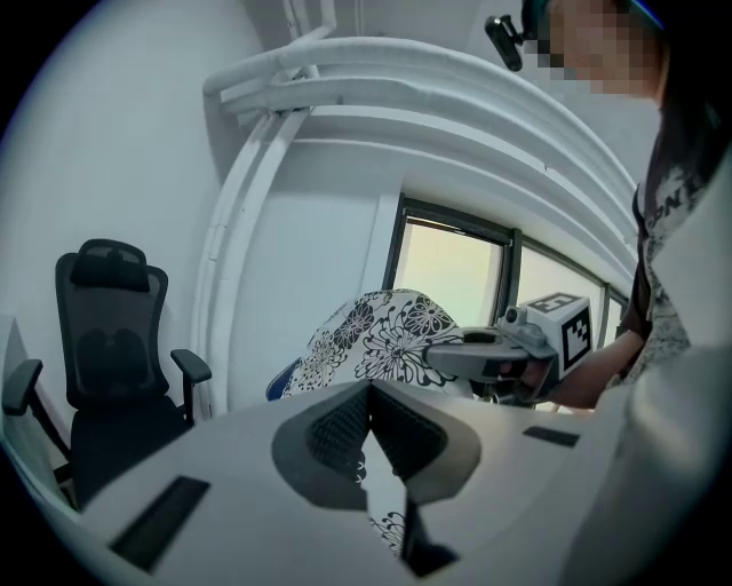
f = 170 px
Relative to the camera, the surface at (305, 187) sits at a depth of eighty-three centimetres.
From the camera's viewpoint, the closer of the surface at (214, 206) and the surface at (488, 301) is the surface at (214, 206).
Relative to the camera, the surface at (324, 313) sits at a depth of eighty centimetres.
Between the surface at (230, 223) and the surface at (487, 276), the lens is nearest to the surface at (230, 223).
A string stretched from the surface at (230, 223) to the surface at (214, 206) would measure twenty-eight centimetres.
